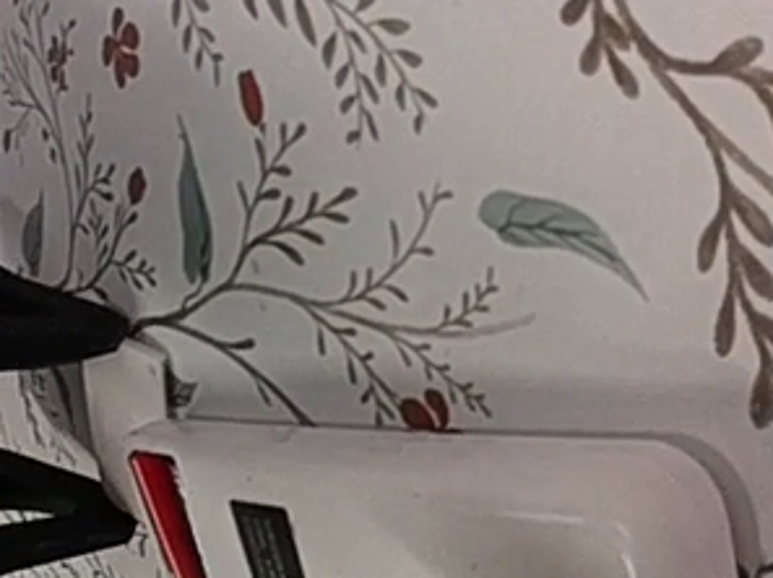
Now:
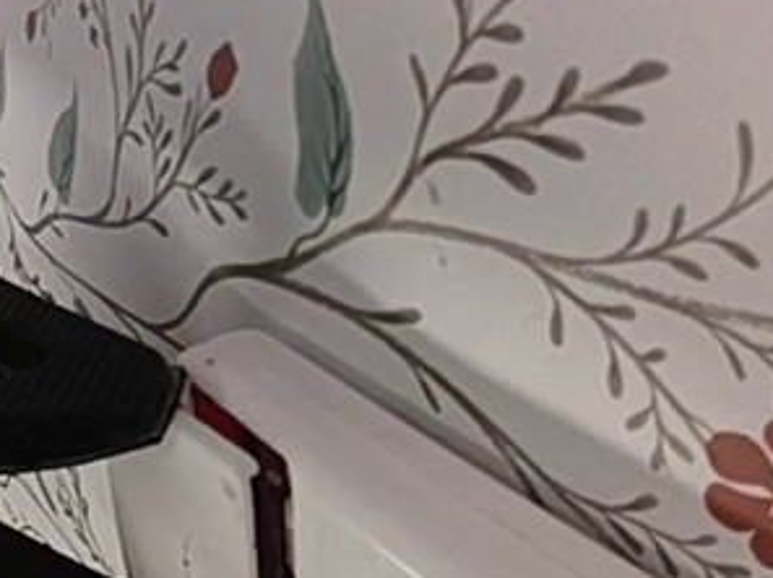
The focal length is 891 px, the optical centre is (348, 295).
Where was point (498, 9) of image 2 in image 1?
[278, 156]
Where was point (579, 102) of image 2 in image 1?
[319, 211]
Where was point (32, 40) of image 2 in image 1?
[8, 152]
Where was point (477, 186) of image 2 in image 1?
[275, 261]
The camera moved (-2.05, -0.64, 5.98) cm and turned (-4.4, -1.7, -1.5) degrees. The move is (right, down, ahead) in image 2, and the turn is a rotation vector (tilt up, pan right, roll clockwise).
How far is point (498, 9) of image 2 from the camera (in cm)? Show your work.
In image 1: (278, 156)
Lens distortion: too large to triangulate
Depth ≈ 8.1 cm
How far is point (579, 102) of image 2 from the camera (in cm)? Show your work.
In image 1: (319, 211)
Lens distortion: too large to triangulate
Depth ≈ 7.6 cm
